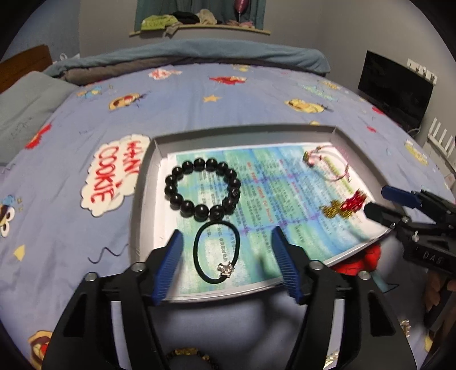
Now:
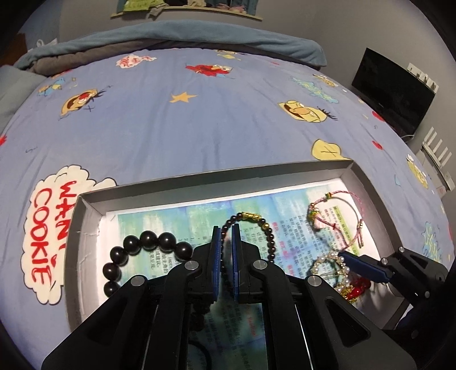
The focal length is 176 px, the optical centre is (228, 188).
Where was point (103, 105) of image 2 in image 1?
[148, 102]
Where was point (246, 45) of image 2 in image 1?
[258, 59]
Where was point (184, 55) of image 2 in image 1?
[206, 69]
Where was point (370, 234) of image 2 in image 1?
[356, 175]
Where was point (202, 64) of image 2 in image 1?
[222, 76]
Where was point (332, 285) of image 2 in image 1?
[328, 199]
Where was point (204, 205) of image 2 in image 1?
[234, 150]
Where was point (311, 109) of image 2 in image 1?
[310, 104]
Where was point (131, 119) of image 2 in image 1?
[175, 110]
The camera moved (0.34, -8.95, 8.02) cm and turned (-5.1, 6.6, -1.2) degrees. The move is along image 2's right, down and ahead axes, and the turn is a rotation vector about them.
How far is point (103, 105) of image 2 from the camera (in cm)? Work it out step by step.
Match in image 1: (148, 102)
Lens distortion: too large to triangulate
Depth by eye ≈ 23.9 cm
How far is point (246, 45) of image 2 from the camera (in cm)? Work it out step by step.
Match in image 1: (258, 59)
Lens distortion: too large to triangulate
Depth by eye ≈ 65.1 cm
